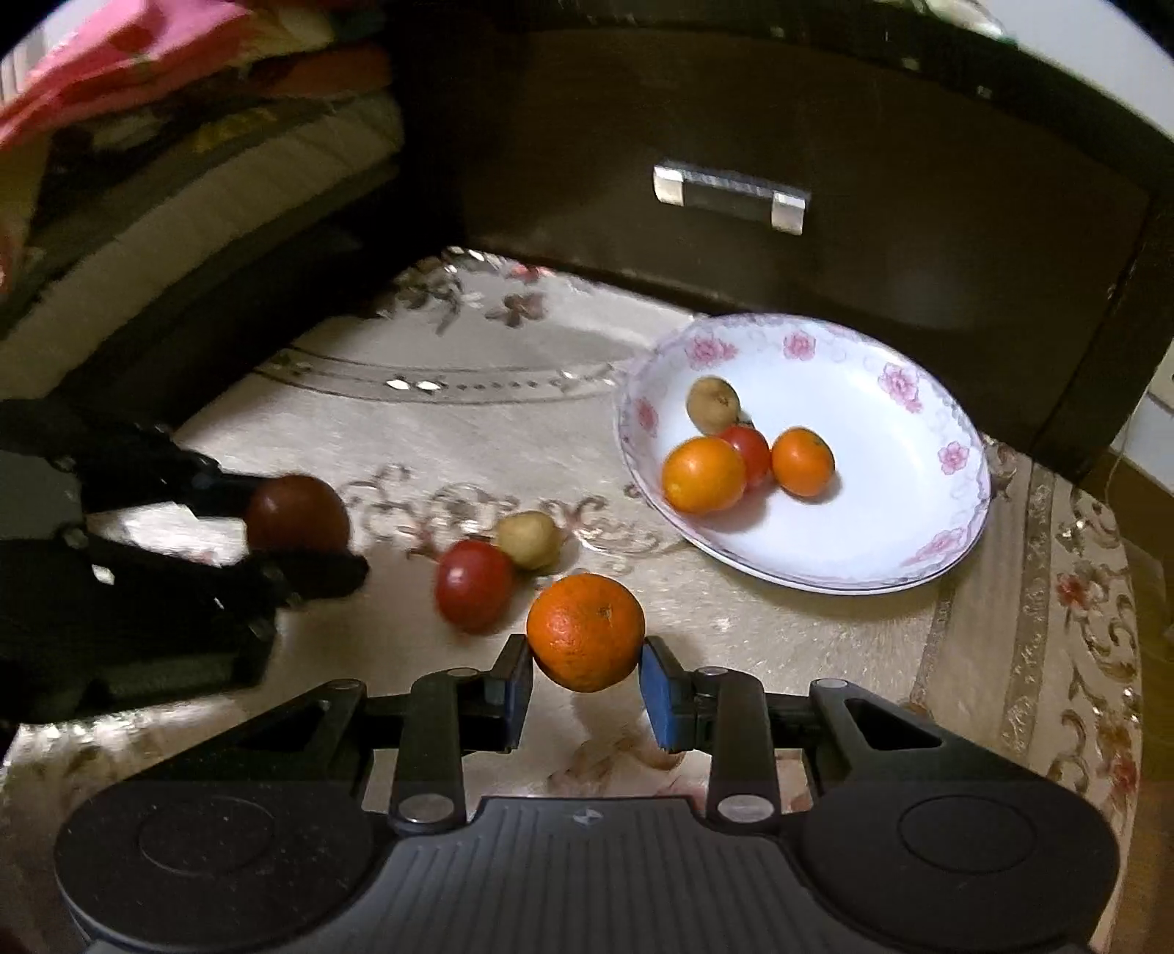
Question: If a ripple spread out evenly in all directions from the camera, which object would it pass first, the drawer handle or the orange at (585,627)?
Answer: the orange

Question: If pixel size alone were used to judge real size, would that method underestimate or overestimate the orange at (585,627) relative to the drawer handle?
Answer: overestimate

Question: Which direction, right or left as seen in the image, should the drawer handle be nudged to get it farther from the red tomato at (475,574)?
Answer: right

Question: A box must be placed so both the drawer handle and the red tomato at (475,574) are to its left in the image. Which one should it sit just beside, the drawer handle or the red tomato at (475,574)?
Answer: the drawer handle

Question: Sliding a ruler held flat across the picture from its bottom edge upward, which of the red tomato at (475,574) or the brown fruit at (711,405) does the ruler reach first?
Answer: the red tomato

